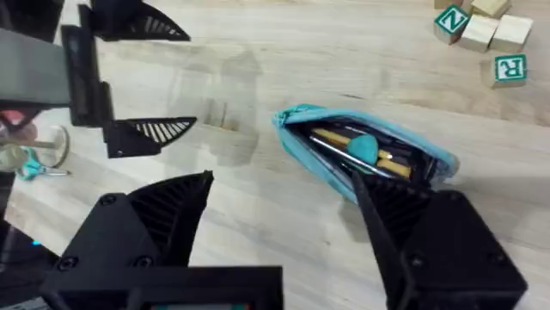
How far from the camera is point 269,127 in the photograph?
1.660 ft

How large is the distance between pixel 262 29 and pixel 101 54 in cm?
41.2

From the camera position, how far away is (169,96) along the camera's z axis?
60.7cm

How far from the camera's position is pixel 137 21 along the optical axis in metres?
0.350

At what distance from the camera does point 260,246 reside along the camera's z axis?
1.599 feet

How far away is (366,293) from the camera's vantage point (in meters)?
0.415

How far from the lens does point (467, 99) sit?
391mm

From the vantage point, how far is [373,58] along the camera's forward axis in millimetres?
448

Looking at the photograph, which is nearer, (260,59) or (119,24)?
(119,24)

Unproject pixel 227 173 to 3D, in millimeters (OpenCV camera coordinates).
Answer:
(-87, 39, 529)

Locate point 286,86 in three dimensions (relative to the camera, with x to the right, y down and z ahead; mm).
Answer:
(12, -102, 502)

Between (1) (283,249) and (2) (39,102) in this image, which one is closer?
(2) (39,102)

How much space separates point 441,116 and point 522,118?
84mm

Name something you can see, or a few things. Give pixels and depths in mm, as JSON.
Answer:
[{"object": "dark pen", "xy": [344, 155], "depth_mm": 405}]

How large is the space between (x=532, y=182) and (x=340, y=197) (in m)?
0.220

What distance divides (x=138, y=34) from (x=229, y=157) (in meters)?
0.239

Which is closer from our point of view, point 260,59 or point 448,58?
point 448,58

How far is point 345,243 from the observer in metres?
0.433
